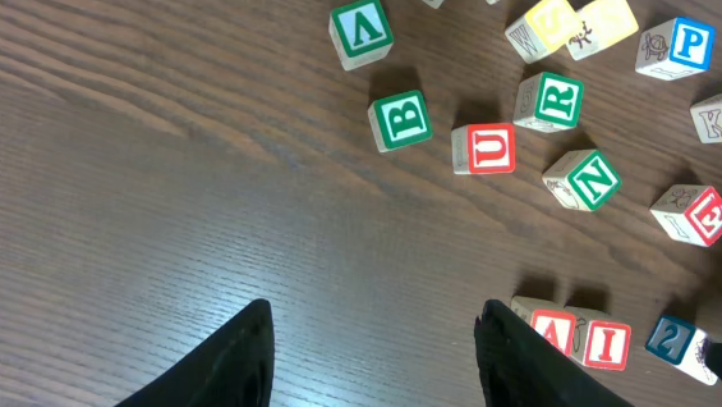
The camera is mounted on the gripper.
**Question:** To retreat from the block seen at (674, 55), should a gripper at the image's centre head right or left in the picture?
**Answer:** left

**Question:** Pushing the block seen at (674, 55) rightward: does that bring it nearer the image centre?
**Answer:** no

